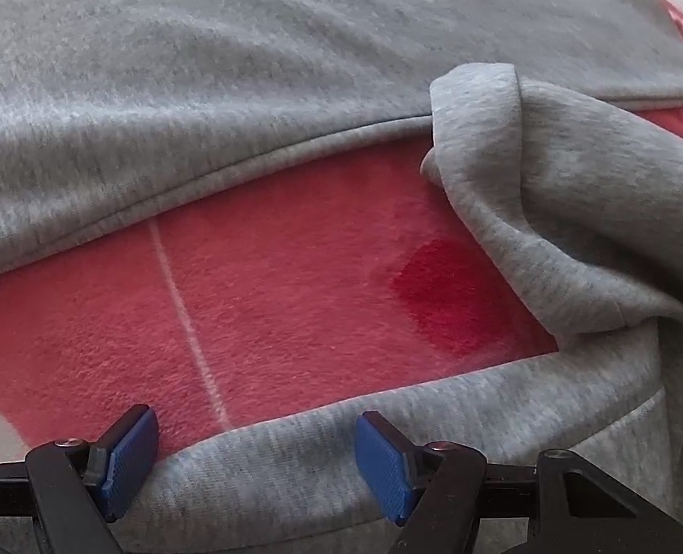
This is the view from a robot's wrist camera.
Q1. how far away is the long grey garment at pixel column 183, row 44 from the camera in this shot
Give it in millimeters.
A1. About 195 mm.

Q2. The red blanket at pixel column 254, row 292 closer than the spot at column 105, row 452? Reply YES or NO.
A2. NO.

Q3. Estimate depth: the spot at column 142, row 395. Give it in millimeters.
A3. About 137 mm.

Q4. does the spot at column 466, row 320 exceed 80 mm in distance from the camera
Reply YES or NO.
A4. YES.

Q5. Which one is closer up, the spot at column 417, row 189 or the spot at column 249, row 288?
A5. The spot at column 249, row 288.

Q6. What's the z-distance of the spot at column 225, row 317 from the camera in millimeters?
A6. About 157 mm.

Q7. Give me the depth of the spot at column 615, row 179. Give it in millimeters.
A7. About 171 mm.

